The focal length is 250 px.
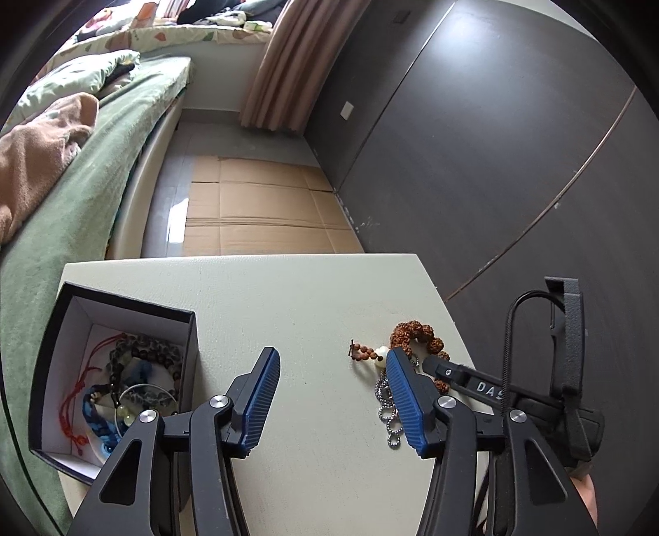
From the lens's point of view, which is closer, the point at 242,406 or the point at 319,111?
the point at 242,406

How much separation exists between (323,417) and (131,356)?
6.10 inches

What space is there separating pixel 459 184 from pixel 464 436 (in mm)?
729

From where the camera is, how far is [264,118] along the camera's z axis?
3.928 ft

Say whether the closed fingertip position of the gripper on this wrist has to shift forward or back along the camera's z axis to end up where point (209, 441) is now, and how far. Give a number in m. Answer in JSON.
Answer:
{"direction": "back", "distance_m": 0.076}

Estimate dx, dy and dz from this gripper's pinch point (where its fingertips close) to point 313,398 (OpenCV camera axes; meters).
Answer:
(-0.014, 0.054, 0.059)

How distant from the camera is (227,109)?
46.40 inches

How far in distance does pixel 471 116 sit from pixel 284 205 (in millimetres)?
778

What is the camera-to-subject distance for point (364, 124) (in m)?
0.95

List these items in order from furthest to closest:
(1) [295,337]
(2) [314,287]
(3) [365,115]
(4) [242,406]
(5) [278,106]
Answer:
(5) [278,106]
(3) [365,115]
(2) [314,287]
(1) [295,337]
(4) [242,406]

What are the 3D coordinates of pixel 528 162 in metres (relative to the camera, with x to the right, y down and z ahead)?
(0.478, -0.303, 0.420)

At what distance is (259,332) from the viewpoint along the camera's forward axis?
0.20 m

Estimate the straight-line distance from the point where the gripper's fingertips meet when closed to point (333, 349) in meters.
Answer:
0.09

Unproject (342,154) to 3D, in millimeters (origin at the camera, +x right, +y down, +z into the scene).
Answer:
(51, -644, 1119)

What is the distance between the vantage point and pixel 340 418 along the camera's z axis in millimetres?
187

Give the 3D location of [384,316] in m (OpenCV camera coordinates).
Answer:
(0.056, 0.031, 0.266)

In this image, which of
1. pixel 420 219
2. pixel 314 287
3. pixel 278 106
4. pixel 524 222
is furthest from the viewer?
pixel 278 106

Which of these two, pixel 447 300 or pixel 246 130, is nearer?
pixel 447 300

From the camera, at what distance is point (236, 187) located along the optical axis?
0.95 meters

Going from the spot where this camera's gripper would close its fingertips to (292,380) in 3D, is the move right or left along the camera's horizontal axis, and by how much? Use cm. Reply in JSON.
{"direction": "left", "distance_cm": 3.1}

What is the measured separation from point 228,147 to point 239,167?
21.3cm

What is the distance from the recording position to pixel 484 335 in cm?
57.9

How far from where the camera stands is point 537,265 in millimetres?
443

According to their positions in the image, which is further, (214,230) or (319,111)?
(319,111)

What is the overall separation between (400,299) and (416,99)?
82.3cm

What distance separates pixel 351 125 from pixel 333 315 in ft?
3.67

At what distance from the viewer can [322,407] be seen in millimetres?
188
